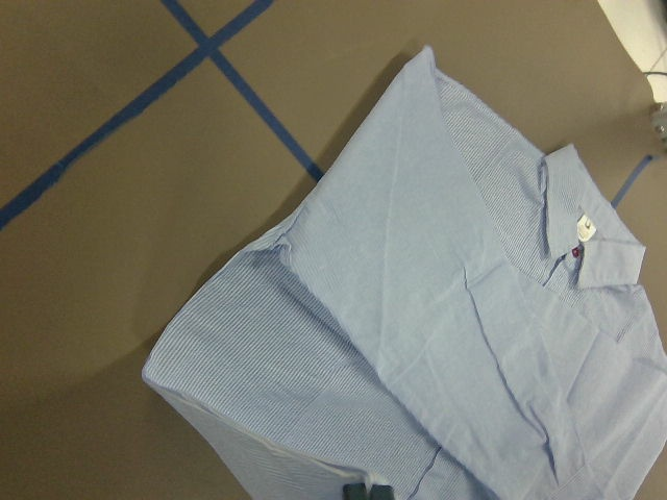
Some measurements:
**Please tell me the depth of the spot at (x=24, y=118) as seen from the camera.**
316 millimeters

**Depth check: which is nearer the camera, the spot at (x=611, y=327) or the spot at (x=101, y=224)?**
the spot at (x=101, y=224)

**How far away from the viewer does the spot at (x=138, y=395) sit?**
343 millimeters

**Compute the depth of the spot at (x=507, y=205) in camera coordinates.**
492 millimeters

**distance camera the spot at (x=77, y=358)**
327 millimeters

**Not the pixel distance, the real one: how far is the spot at (x=138, y=395) from the spot at (x=70, y=72)?**
227 millimeters

**Say the depth of the spot at (x=70, y=72).**
327 millimeters

